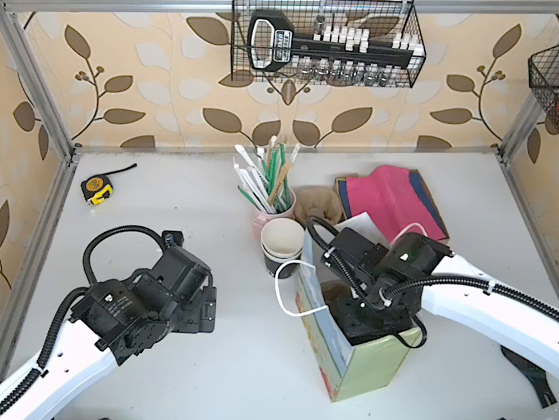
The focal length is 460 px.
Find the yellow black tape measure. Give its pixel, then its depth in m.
(97, 189), 1.110 m
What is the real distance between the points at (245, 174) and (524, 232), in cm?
67.2
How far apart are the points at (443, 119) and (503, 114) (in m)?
0.145
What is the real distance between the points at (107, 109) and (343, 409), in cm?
87.9
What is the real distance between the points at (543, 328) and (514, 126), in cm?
87.6
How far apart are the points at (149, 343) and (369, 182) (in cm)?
71.8
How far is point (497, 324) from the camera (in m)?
0.483
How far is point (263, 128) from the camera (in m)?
1.211
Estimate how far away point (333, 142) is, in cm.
124.3
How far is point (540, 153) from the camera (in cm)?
114.5
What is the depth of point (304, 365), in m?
0.866
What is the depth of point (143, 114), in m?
1.177
